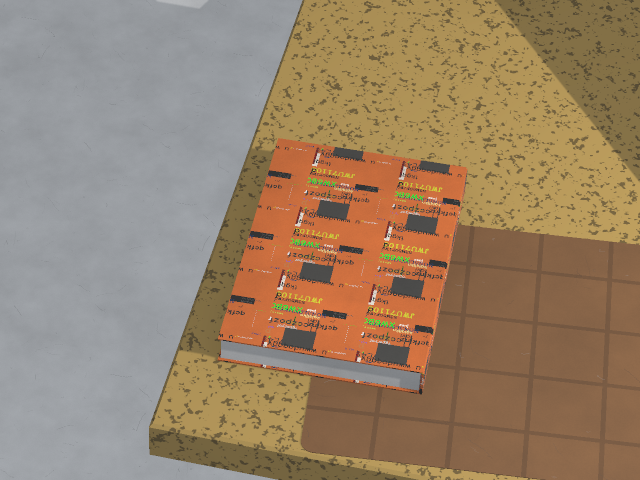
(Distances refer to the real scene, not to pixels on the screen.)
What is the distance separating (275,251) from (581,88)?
285 mm

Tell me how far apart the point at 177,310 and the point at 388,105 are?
788mm

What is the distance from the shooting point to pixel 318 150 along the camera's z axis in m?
1.54

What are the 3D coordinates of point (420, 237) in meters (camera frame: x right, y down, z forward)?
(0.064, -0.002, 1.491)

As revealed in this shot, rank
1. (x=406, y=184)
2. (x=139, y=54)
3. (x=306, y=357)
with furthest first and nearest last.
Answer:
(x=139, y=54), (x=406, y=184), (x=306, y=357)

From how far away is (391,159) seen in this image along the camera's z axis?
154.2 cm

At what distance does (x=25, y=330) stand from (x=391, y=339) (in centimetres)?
96.5

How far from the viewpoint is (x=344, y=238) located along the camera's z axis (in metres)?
1.49

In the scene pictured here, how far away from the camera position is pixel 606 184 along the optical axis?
5.126 feet

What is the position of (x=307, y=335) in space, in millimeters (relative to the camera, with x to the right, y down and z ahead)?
(-8, 59, 1427)

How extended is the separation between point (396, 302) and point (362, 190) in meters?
0.10

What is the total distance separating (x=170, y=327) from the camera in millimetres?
2341

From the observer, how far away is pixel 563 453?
1393 mm

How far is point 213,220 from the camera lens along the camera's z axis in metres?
2.45

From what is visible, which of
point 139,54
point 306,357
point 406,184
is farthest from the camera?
point 139,54

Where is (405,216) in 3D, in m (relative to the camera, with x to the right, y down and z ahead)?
(0.055, -0.015, 1.504)

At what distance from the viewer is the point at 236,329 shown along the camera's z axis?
4.685 feet

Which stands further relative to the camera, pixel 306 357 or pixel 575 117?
pixel 575 117

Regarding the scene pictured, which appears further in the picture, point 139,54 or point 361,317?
point 139,54

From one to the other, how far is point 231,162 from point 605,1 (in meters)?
0.88

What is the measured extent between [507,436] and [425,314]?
3.77 inches

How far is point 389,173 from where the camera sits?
1532 millimetres
